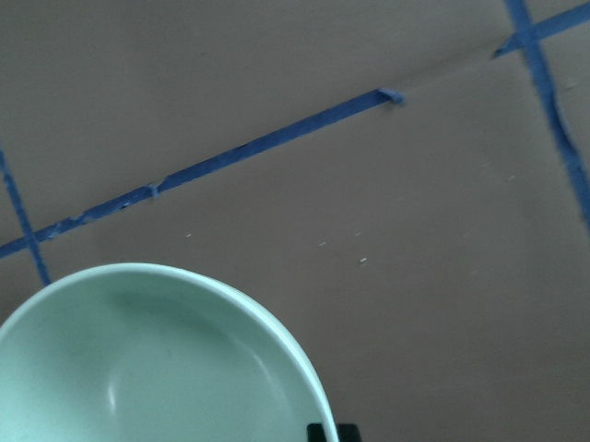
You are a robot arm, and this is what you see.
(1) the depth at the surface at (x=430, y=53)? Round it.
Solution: around 0.27 m
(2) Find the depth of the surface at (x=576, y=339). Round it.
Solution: around 0.26 m
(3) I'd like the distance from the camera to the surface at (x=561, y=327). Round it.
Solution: around 0.26 m
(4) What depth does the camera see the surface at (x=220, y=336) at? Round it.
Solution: around 0.20 m
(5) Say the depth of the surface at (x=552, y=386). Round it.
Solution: around 0.27 m
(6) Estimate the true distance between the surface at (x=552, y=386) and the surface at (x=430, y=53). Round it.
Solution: around 0.22 m
